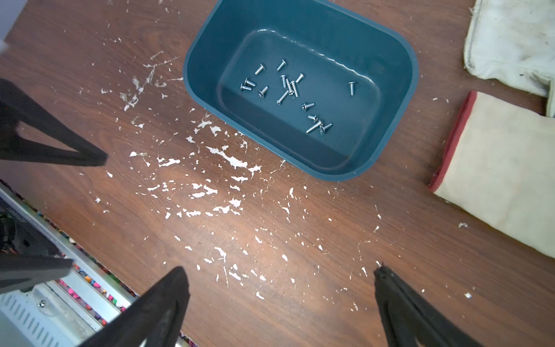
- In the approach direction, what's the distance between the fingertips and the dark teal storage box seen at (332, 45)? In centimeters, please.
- Moving straight along its axis, the tool tip reaches the level of the dark teal storage box seen at (332, 45) after 23.5 centimeters.
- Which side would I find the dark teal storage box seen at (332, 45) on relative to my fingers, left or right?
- The lateral correction needed for the dark teal storage box seen at (332, 45) is to the right.
